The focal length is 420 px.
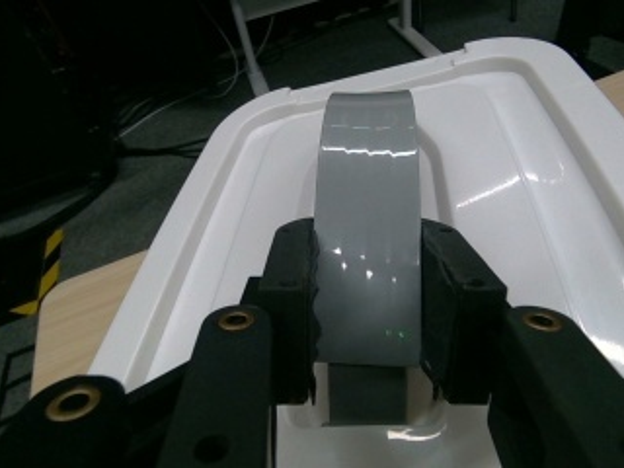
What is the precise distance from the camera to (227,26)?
196.4cm

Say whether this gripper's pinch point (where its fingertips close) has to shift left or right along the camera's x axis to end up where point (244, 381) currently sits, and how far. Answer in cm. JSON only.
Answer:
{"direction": "left", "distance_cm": 2.3}

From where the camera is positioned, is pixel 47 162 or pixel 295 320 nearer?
pixel 295 320

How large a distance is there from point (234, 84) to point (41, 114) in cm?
81.6

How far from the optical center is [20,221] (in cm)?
151.8

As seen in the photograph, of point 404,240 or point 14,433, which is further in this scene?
point 404,240

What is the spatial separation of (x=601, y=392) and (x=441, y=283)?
0.109 ft

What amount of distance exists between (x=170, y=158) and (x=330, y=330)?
1.670 metres

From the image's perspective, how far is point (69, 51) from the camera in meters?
1.763

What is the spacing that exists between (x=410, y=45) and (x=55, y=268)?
5.430ft

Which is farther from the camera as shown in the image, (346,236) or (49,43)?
(49,43)

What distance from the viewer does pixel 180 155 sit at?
1.646 m

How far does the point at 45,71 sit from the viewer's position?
1.313 metres

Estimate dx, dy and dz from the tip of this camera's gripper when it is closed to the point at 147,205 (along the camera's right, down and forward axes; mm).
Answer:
(-580, -105, 1365)

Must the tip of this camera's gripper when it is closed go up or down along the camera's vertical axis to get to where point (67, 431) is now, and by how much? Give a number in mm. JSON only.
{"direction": "down", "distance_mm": 17}

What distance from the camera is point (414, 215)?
0.103m

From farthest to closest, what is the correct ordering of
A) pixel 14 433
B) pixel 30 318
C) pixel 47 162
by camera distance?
pixel 47 162
pixel 30 318
pixel 14 433

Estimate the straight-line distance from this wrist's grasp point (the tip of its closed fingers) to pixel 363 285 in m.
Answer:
0.016

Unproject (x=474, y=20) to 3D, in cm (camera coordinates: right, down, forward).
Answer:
(75.2, -98.5, 191.8)

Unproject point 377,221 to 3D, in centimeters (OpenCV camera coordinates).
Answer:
(1.6, -0.3, 10.5)

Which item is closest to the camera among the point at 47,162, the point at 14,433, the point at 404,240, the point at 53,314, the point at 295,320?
the point at 14,433

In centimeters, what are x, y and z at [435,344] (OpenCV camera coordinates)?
(2.5, 2.2, 8.4)

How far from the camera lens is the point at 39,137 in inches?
55.76

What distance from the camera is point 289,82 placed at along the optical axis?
6.095 ft

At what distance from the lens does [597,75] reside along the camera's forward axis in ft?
4.582

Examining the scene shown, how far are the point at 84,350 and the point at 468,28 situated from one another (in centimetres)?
204.1
